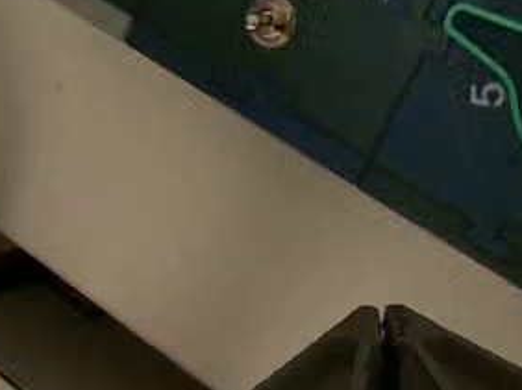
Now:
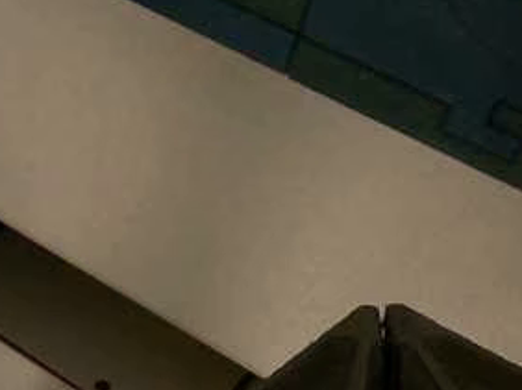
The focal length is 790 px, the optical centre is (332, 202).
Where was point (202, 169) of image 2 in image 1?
[247, 249]
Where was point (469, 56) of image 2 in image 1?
[489, 189]
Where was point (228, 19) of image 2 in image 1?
[319, 142]
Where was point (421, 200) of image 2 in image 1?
[425, 294]
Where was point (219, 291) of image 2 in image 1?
[245, 353]
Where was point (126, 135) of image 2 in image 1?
[187, 215]
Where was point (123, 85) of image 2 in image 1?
[191, 175]
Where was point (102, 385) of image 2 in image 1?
out of view
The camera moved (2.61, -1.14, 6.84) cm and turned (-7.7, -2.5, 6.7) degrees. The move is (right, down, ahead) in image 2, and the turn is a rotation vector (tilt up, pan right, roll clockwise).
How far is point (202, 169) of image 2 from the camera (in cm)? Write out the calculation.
Match in image 1: (247, 249)
Lens distortion: small
Corrected for the turn = (247, 249) rotated by (7.7, 2.5, -6.7) degrees = (282, 150)
Disparity in x = 282 - 202 = 80 px
Pixels from centre = 282 - 332 = -50 px
Depth = (focal length * move right - pixels from centre * move ahead) / disparity = (790 * 2.61 - (-50) * 6.84) / 80 = (2061.9 - (-342)) / 80 = 2403.9 / 80 = 30.0 cm
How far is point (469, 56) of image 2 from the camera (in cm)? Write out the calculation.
Match in image 1: (489, 189)
Lens distortion: small
Corrected for the turn = (489, 189) rotated by (7.7, 2.5, -6.7) degrees = (518, 61)
Disparity in x = 518 - 469 = 49 px
Pixels from centre = 518 - 332 = 186 px
Depth = (focal length * move right - pixels from centre * move ahead) / disparity = (790 * 2.61 - 186 * 6.84) / 49 = (2061.9 - 1272.24) / 49 = 789.66 / 49 = 16.1 cm
